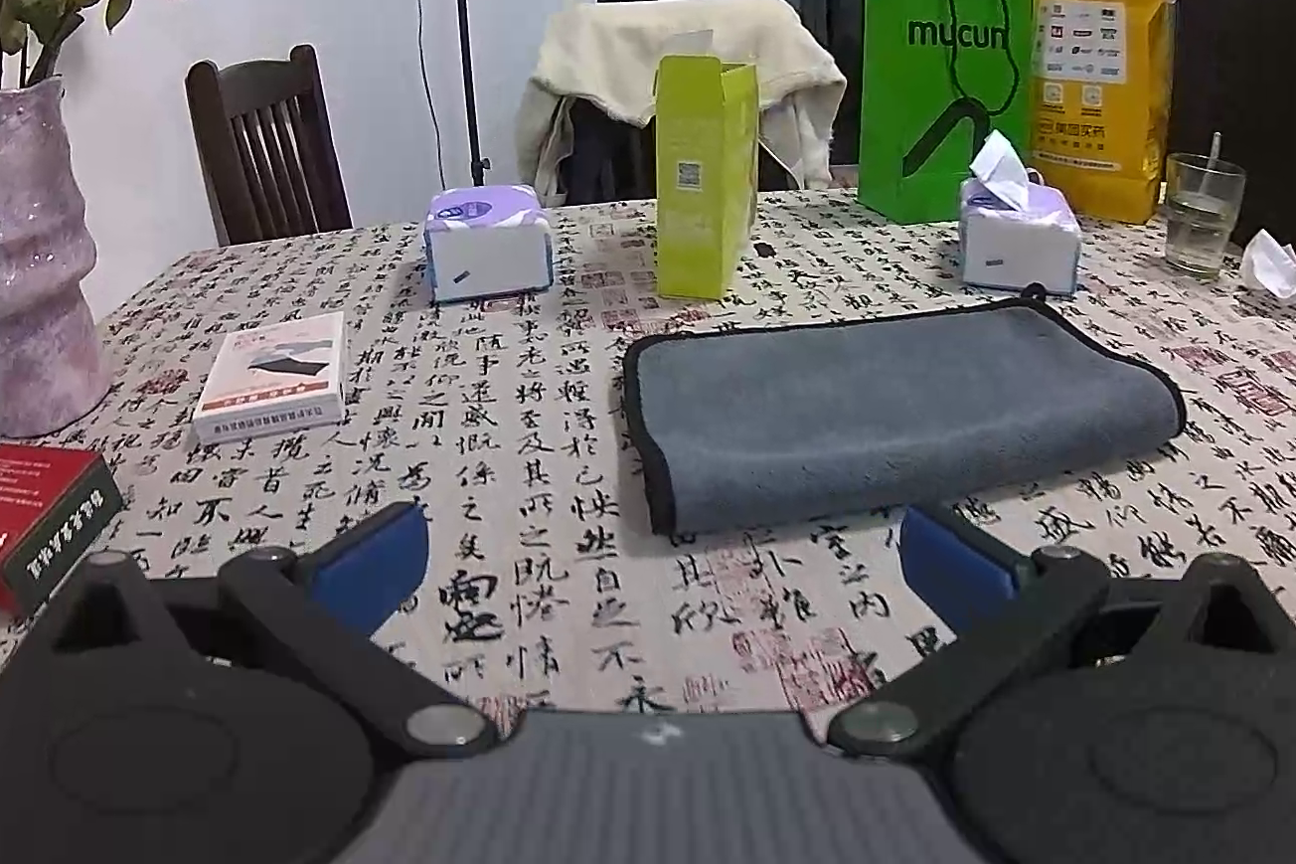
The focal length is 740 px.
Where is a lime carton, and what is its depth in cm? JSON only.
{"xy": [702, 200], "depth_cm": 53.0}
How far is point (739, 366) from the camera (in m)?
0.43
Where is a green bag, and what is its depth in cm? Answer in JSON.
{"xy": [949, 89], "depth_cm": 68.8}
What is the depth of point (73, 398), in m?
0.40
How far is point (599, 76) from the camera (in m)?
1.42
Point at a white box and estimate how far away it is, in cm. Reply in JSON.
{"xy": [276, 375], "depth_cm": 42.0}
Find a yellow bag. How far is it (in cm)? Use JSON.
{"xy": [1097, 82], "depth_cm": 68.7}
